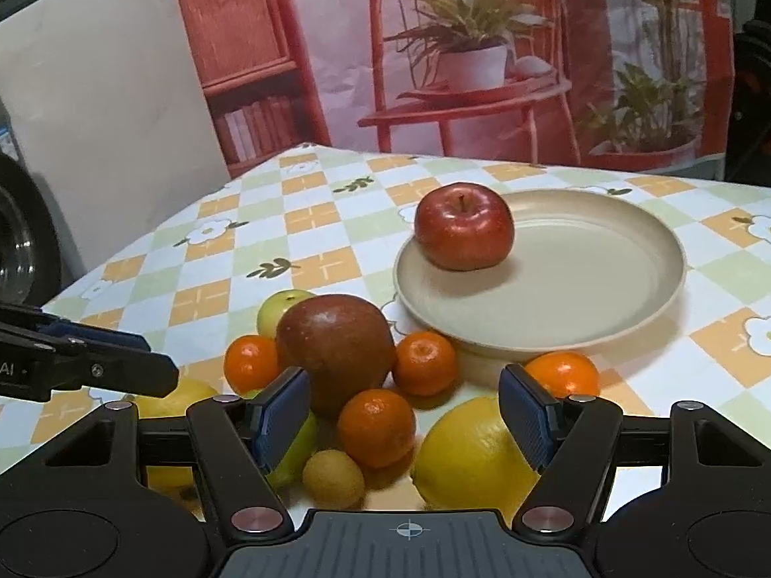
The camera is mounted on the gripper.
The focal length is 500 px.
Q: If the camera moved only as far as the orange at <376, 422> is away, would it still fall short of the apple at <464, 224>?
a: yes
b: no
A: a
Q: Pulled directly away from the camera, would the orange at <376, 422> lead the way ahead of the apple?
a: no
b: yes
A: a
